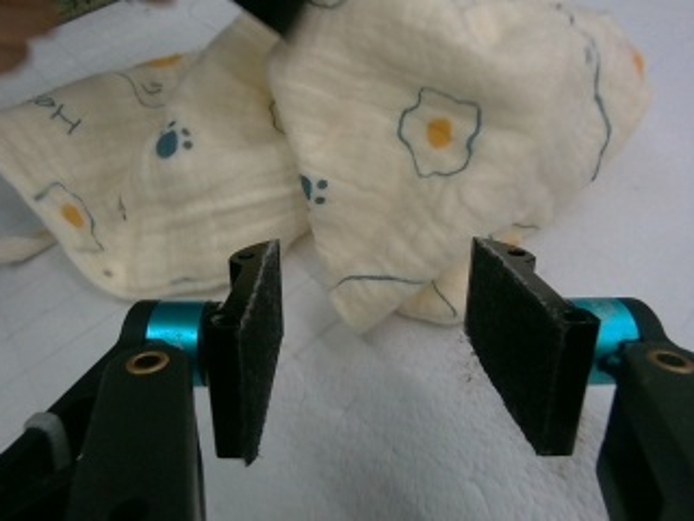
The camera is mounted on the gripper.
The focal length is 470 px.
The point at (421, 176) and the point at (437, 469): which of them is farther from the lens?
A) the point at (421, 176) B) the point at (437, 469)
A

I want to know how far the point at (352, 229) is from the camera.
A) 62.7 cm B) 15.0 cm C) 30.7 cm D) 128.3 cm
B

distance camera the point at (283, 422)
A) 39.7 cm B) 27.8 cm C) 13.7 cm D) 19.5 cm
C

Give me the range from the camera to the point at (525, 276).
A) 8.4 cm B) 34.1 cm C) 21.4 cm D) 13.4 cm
A

